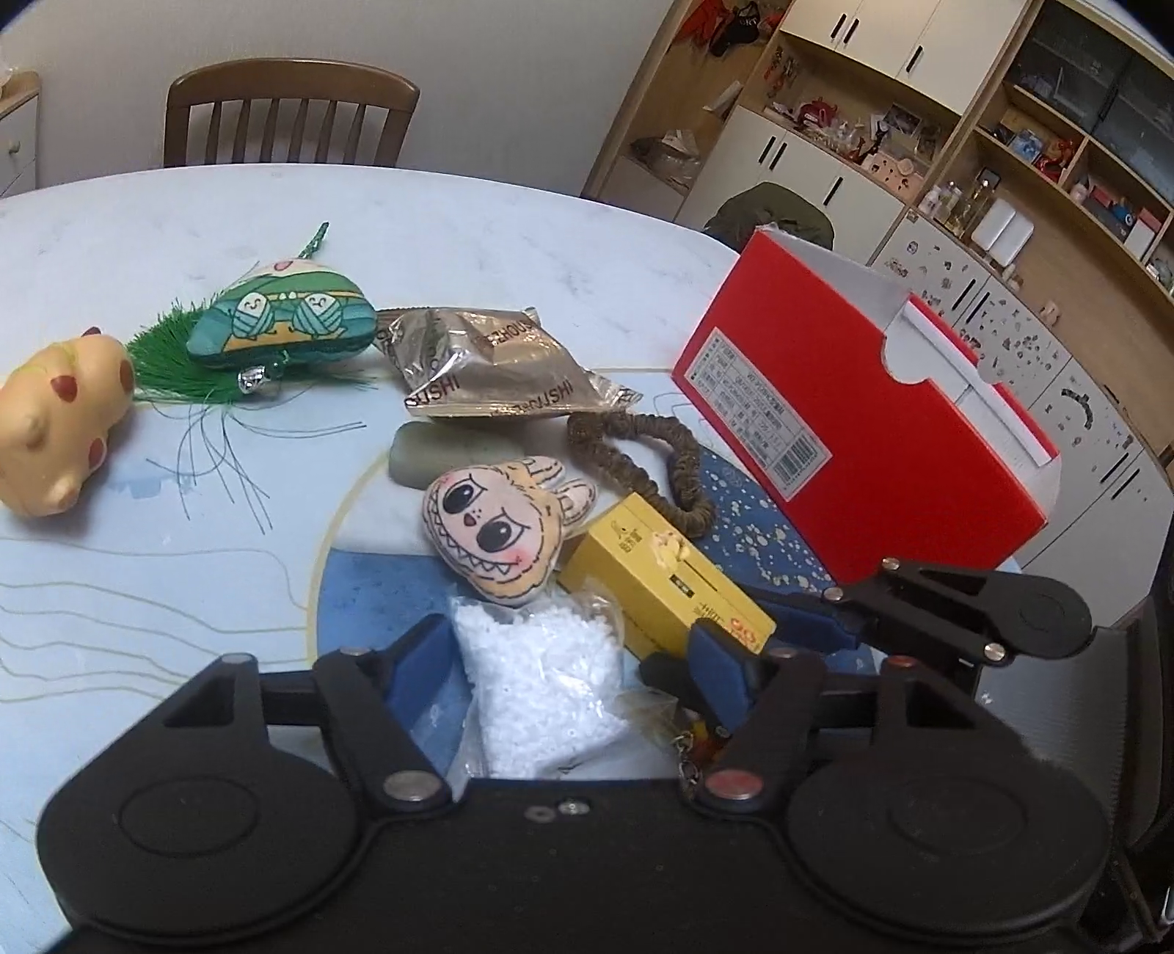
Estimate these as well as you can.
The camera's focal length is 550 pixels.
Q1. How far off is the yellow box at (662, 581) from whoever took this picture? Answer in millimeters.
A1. Approximately 178 millimeters.

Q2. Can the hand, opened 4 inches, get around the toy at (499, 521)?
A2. Yep.

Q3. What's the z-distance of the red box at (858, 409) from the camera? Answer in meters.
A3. Approximately 0.240 meters.

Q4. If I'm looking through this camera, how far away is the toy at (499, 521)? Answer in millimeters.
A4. Approximately 176 millimeters.

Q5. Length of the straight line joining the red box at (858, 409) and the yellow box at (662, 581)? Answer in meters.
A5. Approximately 0.144 meters.

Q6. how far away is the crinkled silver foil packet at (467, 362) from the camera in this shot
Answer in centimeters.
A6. Approximately 19.6 centimeters.

